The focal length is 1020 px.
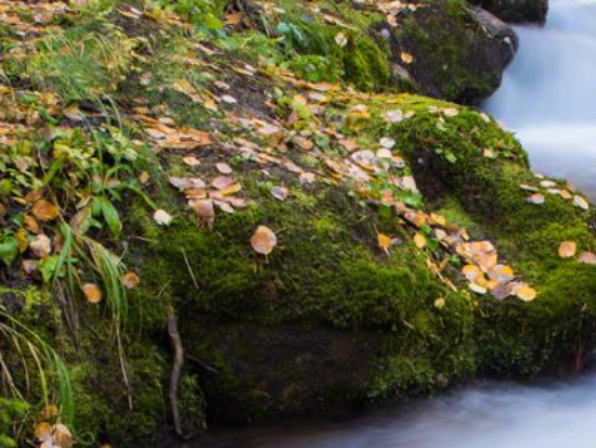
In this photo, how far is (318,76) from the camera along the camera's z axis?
6483 millimetres

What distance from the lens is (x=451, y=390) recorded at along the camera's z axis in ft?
16.3

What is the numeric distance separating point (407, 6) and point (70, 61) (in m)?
3.53

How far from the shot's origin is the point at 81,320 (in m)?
4.36

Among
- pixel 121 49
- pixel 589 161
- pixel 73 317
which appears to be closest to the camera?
pixel 73 317

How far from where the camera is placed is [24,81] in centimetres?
509

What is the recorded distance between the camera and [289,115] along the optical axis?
5682 millimetres

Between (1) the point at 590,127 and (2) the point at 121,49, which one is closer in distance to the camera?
(2) the point at 121,49

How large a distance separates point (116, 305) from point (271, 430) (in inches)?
35.8

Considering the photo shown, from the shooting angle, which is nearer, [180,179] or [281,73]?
[180,179]

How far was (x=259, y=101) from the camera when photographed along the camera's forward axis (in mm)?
5709

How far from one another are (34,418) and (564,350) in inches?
101

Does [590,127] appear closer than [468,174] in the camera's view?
No

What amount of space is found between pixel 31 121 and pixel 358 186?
4.92 feet

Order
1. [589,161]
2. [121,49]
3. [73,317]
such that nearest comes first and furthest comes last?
[73,317], [121,49], [589,161]

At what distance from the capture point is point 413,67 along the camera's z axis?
767 cm

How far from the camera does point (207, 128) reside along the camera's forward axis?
5.23 metres

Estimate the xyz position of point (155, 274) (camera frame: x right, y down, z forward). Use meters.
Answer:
(-0.59, 0.22, 4.55)

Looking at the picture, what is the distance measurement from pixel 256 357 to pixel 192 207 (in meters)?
0.73

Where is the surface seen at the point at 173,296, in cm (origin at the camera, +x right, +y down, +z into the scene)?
(-52, 32, 456)

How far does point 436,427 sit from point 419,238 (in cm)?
94

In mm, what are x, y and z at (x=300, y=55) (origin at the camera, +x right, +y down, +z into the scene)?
(33, -1060, 6615)

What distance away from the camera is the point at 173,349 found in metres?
4.56
